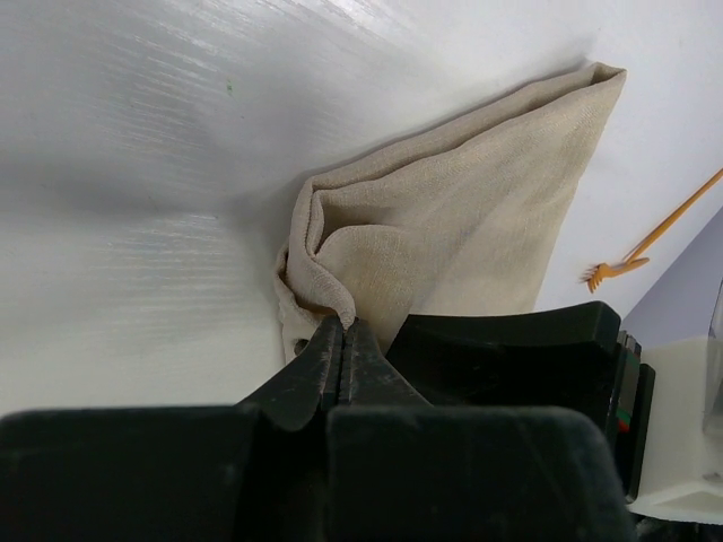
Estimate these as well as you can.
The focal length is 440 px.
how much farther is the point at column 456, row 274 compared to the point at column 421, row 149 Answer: 8.2 centimeters
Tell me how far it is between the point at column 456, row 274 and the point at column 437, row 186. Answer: 8.4 centimeters
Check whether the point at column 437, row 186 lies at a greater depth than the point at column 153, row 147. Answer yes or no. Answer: yes
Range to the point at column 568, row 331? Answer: 15.1 centimeters
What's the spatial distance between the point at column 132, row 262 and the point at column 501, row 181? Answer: 17.2 centimeters
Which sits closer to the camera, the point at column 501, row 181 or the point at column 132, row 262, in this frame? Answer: the point at column 132, row 262
